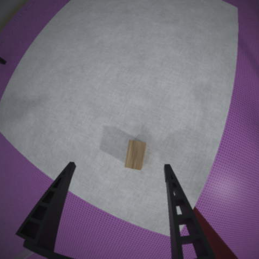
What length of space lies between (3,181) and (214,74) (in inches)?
88.27

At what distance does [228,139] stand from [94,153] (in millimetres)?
1073

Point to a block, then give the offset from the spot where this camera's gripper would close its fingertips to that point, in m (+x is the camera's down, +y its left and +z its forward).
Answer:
(135, 155), offset (0.016, -0.024, 0.149)

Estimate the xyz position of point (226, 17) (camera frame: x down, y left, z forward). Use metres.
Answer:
(-0.463, -0.381, 0.355)

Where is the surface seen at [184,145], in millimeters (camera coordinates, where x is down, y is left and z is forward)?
(38, -129, 315)

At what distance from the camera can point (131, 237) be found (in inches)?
37.47

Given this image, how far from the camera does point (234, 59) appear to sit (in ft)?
1.070

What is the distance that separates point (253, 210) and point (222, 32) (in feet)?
4.697

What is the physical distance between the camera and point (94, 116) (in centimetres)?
36.1

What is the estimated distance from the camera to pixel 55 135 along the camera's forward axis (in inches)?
14.65

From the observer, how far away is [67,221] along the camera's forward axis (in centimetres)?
105.4

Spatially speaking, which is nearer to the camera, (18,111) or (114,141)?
(114,141)

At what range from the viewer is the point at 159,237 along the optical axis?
917 millimetres

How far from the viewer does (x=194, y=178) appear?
0.981 feet

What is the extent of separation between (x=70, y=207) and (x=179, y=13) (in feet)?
4.907

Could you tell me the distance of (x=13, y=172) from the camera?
1.230 metres
